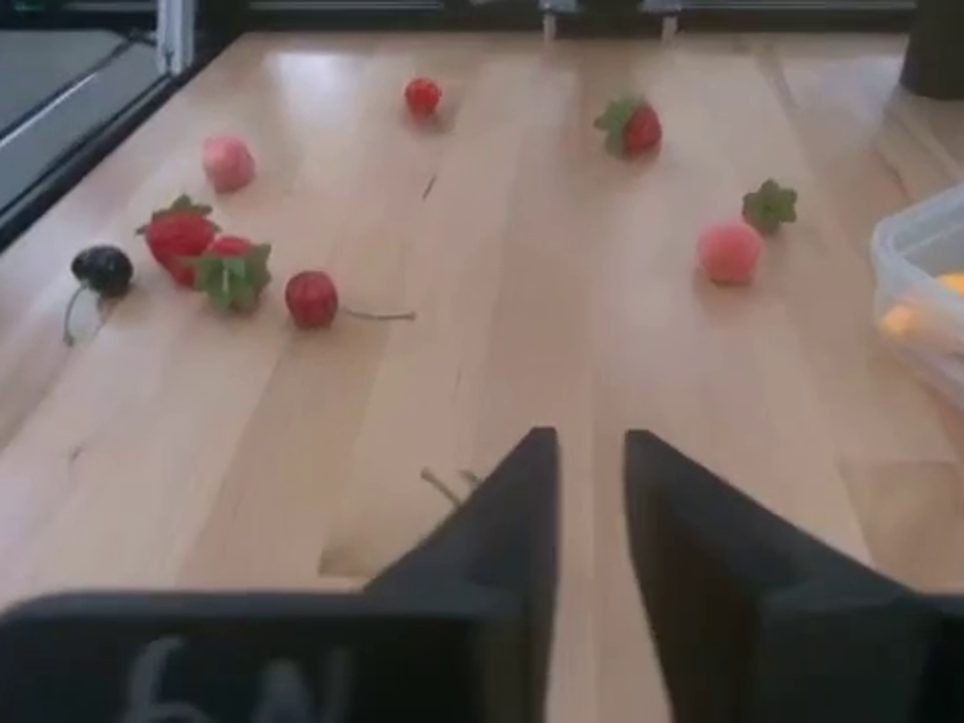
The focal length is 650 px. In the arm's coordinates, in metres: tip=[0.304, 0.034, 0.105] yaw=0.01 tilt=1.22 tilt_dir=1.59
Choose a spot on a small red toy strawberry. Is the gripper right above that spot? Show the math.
Small red toy strawberry: at (631, 123)
Where the gripper would land: below the image
Gap right in the image ≈ 0.051 m
Gap up in the image ≈ 0.348 m
Image right, in the arm's axes = (cos(yaw), sin(yaw)) = (cos(0.01), sin(0.01)) = (1.000, 0.010)
Image up, in the arm's axes = (-sin(yaw), cos(yaw)) = (-0.010, 1.000)
Move = gap right × image right + gap up × image up = 0.051 × (1.000, 0.010) + 0.348 × (-0.010, 1.000) = (0.048, 0.349) m
New position = tip + move = (0.304, 0.034) + (0.048, 0.349) = (0.352, 0.383) m
Distance to move = √(0.048² + 0.349²) = 0.352 m
Lined up (within 0.02 m)? 0.352 ≥ 0.02, so no
